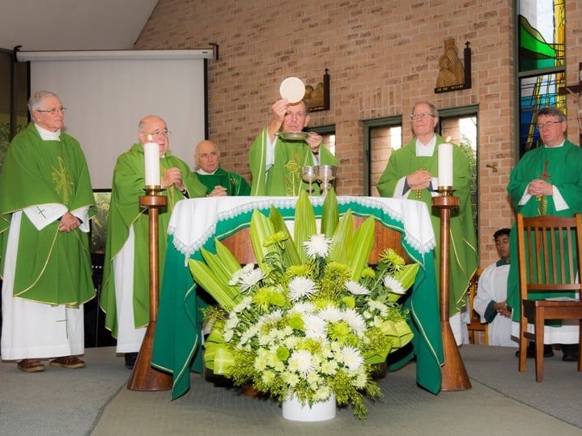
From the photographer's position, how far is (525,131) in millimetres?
8316

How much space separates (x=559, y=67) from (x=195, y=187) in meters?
4.19

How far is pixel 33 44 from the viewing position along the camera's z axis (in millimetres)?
10948

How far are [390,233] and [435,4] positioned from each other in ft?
17.3

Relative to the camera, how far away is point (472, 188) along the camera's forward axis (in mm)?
8654

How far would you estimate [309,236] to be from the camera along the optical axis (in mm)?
3779

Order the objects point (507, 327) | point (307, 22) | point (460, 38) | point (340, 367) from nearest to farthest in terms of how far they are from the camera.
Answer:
point (340, 367)
point (507, 327)
point (460, 38)
point (307, 22)

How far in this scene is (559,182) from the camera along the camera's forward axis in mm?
5888

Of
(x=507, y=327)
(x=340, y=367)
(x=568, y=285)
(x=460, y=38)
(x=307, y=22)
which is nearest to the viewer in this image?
(x=340, y=367)

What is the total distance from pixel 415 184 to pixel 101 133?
621 cm

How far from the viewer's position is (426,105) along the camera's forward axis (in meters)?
5.82

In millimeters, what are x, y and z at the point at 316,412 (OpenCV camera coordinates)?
(111, 832, 3580)

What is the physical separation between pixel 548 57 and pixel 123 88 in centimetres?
530

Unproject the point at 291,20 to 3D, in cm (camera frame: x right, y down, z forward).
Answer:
(0, -244, 1033)

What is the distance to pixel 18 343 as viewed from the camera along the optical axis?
528 cm

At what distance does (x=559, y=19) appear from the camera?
8205mm

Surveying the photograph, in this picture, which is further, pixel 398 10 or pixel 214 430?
pixel 398 10

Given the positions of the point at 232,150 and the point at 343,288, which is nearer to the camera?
the point at 343,288

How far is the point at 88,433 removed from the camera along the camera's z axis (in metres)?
3.43

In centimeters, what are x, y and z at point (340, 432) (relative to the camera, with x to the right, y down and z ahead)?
(20, 87, 339)

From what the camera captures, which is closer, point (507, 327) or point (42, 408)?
point (42, 408)

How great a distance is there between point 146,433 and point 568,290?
322 centimetres

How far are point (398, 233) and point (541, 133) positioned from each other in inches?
89.6
